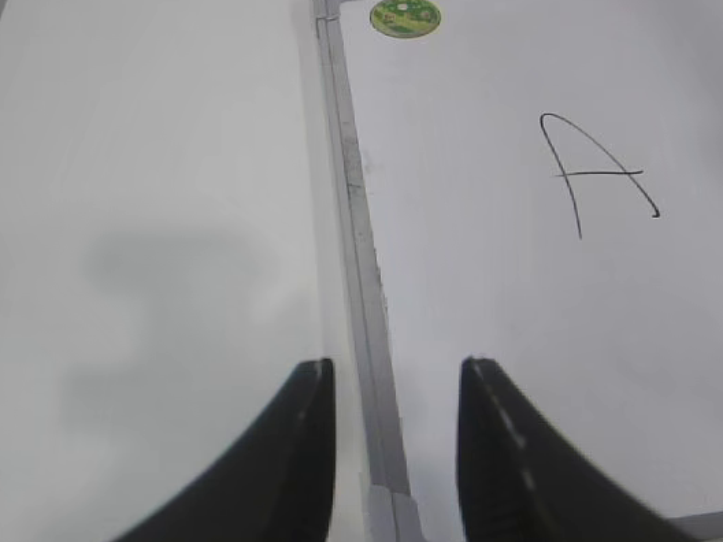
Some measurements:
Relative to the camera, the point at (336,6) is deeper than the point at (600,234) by 5.3 inches.
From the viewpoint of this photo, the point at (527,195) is 16.8 inches away.
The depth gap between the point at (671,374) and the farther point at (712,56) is 6.5 inches.
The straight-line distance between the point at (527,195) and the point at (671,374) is 5.5 inches.
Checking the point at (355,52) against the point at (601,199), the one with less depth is the point at (601,199).
